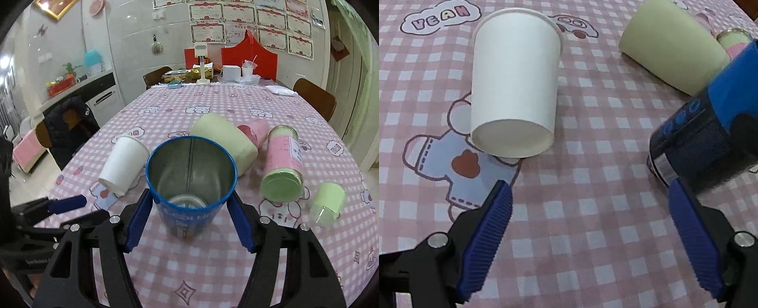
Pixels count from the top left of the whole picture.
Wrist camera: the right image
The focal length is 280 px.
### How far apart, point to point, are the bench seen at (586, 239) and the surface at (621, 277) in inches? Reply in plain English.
The real-world distance between the bench seen at (586, 239) and the surface at (621, 277) is approximately 1.3 inches.

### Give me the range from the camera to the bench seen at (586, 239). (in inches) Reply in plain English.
The range from the camera to the bench seen at (586, 239) is 6.9 inches.

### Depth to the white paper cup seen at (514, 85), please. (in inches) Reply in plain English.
Along the camera's viewing axis, the white paper cup seen at (514, 85) is 6.2 inches out.

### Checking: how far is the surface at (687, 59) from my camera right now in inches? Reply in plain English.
The distance from the camera to the surface at (687, 59) comes out to 9.3 inches.

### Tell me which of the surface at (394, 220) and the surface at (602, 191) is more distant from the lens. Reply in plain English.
From the camera's viewpoint, the farther of the surface at (394, 220) and the surface at (602, 191) is the surface at (602, 191).

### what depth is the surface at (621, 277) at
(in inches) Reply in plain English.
The surface at (621, 277) is at a depth of 6.5 inches.

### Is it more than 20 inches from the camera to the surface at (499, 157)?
Nope.

